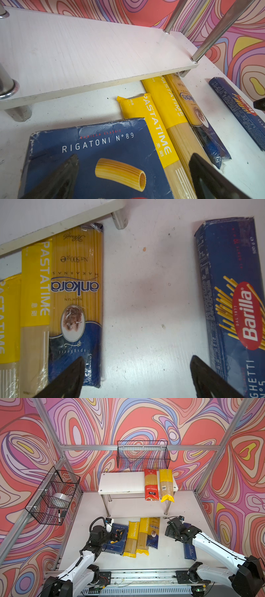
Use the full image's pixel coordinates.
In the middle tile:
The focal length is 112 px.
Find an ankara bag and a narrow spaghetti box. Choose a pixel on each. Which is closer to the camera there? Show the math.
Ankara bag: at (75, 302), depth ≈ 18.8 cm
Narrow spaghetti box: at (232, 302), depth ≈ 15.2 cm
Compare the depths: 15.2 < 18.8
Closer to the camera: narrow spaghetti box
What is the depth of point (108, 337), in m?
0.205
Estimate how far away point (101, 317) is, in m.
0.201
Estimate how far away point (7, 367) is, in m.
0.200
